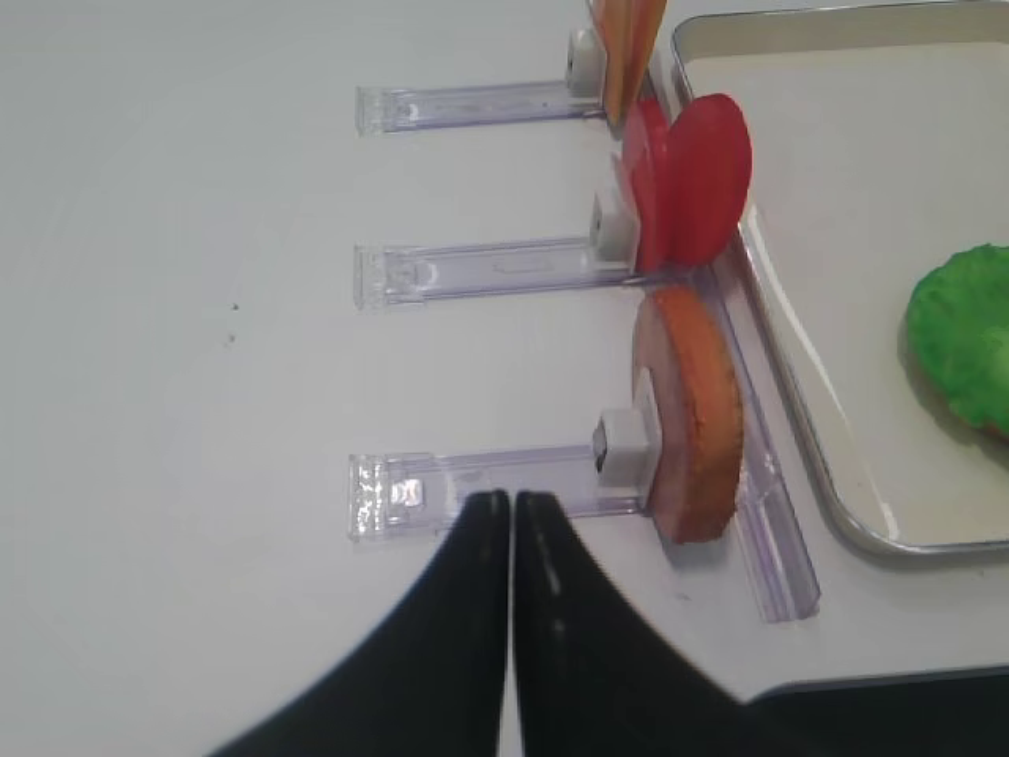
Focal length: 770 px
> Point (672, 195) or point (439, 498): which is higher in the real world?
point (672, 195)
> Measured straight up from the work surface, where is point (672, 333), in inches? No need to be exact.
about 4 inches
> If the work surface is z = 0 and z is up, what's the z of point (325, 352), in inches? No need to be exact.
about 0 inches
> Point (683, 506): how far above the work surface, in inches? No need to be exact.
about 2 inches
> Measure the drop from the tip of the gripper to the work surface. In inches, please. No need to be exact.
about 8 inches
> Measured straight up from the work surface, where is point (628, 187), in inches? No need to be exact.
about 2 inches
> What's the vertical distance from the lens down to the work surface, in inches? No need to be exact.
about 12 inches
